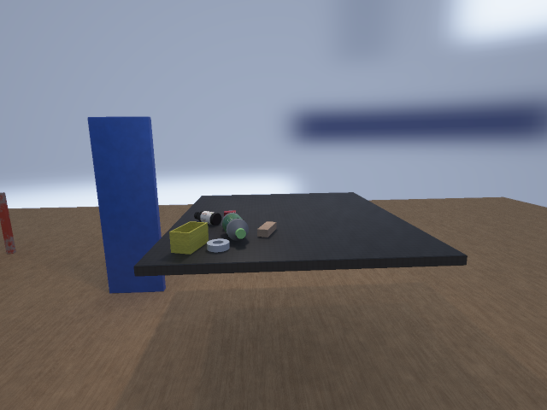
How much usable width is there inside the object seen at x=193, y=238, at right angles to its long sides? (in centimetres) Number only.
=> 5.3
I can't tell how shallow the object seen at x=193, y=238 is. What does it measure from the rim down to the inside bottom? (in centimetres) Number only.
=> 5.8
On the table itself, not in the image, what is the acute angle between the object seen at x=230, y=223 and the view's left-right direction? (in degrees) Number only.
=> 72
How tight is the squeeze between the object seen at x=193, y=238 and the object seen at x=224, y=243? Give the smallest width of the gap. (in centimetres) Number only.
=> 2.4
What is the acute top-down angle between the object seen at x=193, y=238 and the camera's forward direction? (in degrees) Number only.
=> 15
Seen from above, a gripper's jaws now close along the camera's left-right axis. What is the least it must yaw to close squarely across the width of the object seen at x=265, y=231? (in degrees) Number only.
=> 17
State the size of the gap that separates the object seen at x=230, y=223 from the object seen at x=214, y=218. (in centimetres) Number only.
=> 9.7
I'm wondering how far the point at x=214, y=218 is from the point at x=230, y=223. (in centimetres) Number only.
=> 20.5
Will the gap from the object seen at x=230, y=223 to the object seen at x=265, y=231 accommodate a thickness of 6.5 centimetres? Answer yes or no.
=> no
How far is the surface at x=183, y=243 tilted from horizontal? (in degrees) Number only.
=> 90
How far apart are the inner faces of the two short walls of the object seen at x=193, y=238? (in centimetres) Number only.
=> 10.9
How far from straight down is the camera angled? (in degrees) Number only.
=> 78
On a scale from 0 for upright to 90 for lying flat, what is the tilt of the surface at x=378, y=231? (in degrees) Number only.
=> 90
